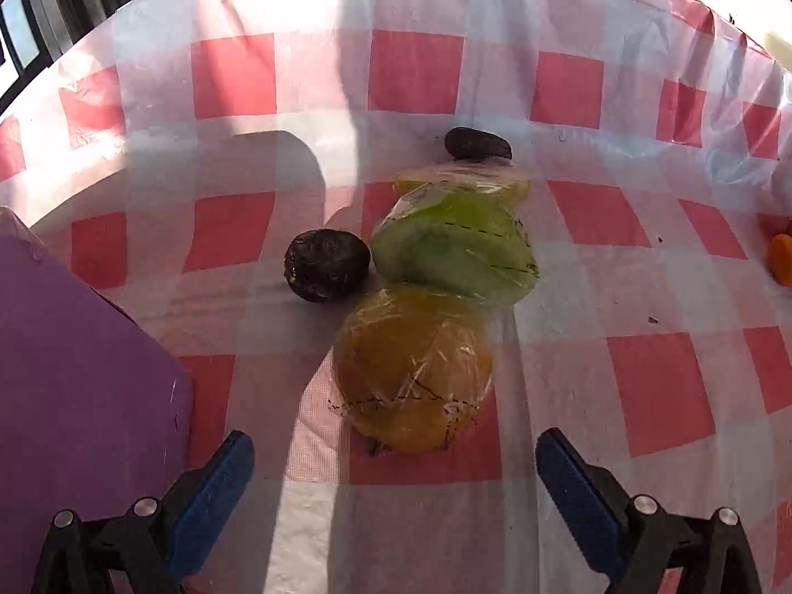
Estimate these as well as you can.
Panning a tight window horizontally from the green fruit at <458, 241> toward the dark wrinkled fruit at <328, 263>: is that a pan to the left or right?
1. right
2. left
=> 2. left
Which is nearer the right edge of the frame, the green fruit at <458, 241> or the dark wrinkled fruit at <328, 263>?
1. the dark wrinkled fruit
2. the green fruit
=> 2. the green fruit
